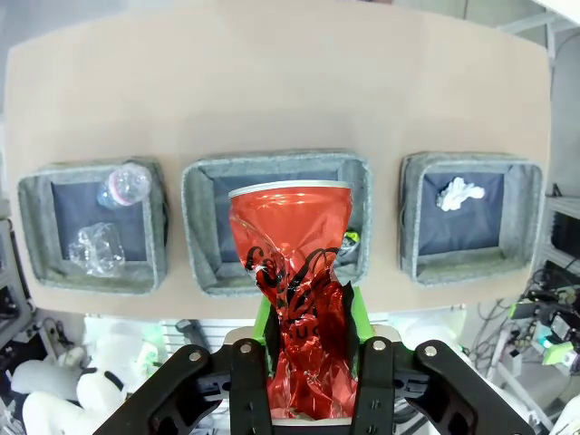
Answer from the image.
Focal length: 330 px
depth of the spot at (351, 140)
547 mm
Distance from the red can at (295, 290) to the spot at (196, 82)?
485 mm
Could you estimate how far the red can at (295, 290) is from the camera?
130 mm
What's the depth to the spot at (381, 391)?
85 mm
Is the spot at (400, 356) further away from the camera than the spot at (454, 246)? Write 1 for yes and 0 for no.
0
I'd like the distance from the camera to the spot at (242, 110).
523 mm
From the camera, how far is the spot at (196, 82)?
504 mm
